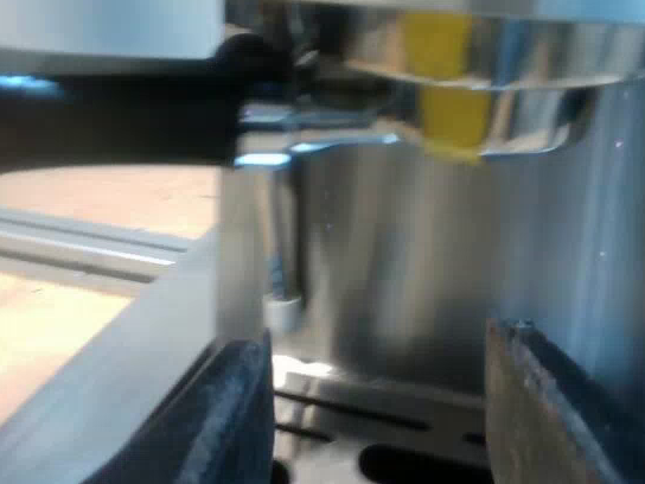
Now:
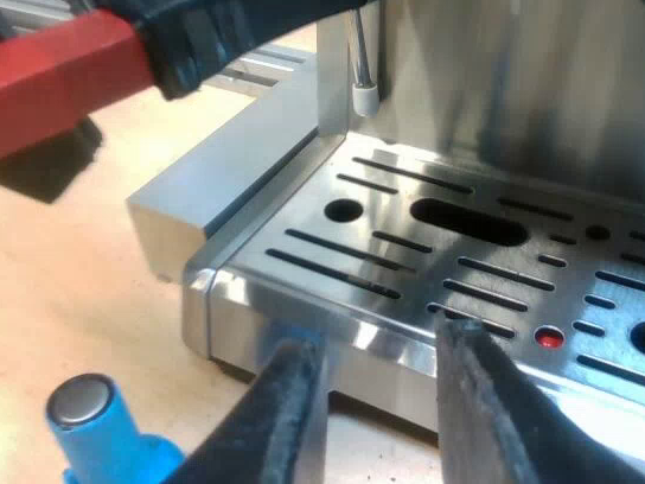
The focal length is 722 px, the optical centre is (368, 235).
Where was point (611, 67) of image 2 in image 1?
[594, 277]
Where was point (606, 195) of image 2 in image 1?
hidden
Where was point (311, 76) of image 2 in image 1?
[200, 272]
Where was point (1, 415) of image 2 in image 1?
out of view
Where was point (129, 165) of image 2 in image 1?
out of view
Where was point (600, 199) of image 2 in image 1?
hidden
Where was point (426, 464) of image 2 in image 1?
out of view
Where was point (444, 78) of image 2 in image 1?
[382, 287]
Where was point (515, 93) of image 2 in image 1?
[474, 305]
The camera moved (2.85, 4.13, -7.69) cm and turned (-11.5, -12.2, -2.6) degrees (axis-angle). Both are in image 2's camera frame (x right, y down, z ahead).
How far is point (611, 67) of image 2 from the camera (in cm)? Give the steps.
Match in image 1: (594, 277)
Lens distortion: small
Corrected for the turn = (594, 277) rotated by (11.5, 12.2, 2.6) degrees = (782, 143)
Parallax in x = 782 - 611 = 171 px
Pixels from centre = 782 - 368 = 414 px
Depth = (focal length × move right - pixels from centre × move ahead) / parallax = (722 × 2.85 - 414 × (-7.69)) / 171 = (2057.7 - (-3183.66)) / 171 = 5241.36 / 171 = 30.7 cm
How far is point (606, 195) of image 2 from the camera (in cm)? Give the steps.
Match in image 1: hidden, so can't triangulate
Depth by eye ≈ 33.8 cm
